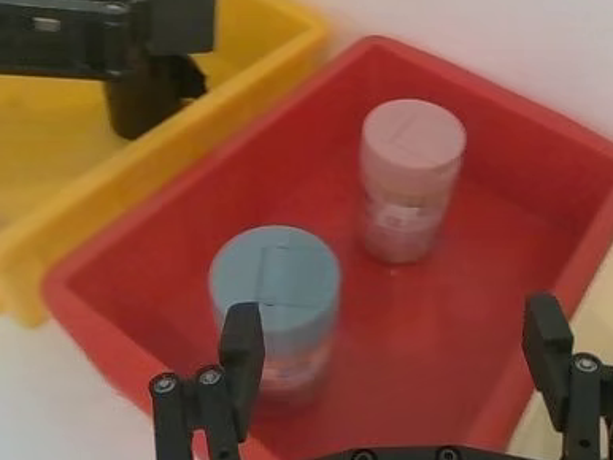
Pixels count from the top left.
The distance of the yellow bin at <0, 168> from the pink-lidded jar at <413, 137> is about 10in.
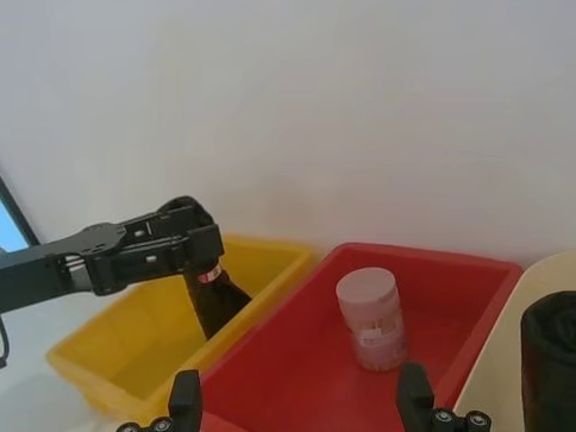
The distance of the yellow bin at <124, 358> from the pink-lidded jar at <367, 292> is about 12in.
